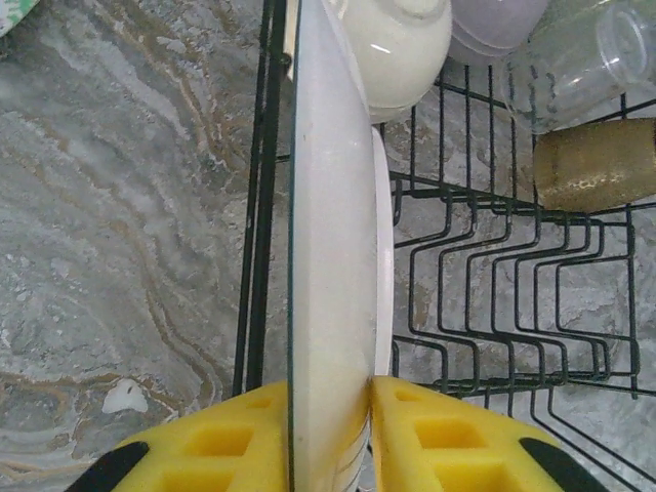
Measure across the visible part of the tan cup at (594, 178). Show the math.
Actual size: about 6.9 cm
Opposite edges: (593, 122), (596, 212)
Size in the image = sqrt((596 - 593)^2 + (212 - 122)^2) = 90 px
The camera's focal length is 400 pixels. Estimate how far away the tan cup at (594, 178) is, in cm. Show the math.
Distance from the camera = focal length * actual size / size in the image = 400 * 6.9 / 90 = 30.7 cm
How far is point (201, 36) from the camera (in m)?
0.246
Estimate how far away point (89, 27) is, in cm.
21.9
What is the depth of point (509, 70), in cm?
32.8
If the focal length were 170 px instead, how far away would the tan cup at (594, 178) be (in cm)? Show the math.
Distance from the camera = focal length * actual size / size in the image = 170 * 6.9 / 90 = 13.0 cm
